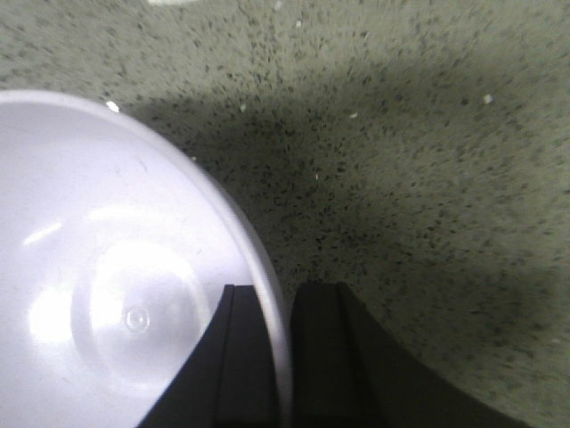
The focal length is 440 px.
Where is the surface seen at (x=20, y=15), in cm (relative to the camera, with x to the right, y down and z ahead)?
(-11.5, -8.1, 19.4)

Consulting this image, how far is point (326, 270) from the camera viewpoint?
0.179 meters

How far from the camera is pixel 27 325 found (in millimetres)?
158

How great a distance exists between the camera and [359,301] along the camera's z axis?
100 millimetres

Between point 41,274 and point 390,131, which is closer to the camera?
point 41,274

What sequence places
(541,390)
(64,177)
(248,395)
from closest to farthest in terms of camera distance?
1. (248,395)
2. (64,177)
3. (541,390)

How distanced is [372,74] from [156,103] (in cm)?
9.2

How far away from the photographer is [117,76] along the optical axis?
0.618 ft

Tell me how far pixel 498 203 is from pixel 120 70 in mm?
166

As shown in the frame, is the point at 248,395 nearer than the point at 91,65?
Yes

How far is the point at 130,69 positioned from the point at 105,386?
12.7cm

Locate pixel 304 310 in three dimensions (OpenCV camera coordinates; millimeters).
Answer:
(5, 24, 96)

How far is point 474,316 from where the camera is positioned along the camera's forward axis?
6.91 inches

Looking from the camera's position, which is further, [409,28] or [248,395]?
[409,28]

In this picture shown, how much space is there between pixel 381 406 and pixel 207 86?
0.151 metres

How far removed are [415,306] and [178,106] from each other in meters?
0.128

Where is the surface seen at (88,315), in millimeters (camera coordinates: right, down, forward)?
(-73, 43, 167)

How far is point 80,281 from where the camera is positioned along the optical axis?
166 mm

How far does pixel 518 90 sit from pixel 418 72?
0.041 metres

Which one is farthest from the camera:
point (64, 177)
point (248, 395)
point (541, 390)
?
point (541, 390)

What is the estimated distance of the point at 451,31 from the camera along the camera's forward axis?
0.183 m

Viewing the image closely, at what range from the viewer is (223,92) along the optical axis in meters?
0.185

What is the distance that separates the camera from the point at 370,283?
17.8 cm
